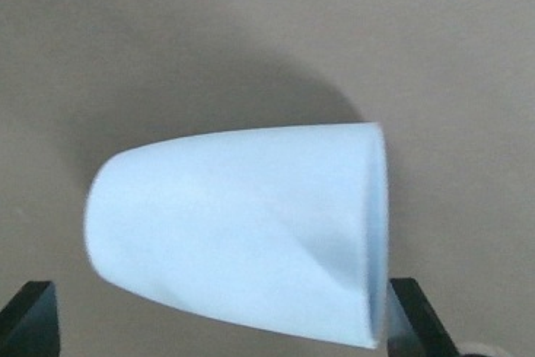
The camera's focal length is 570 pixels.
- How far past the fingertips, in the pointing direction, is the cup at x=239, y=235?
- 1.6 centimeters
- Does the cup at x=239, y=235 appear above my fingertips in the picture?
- yes
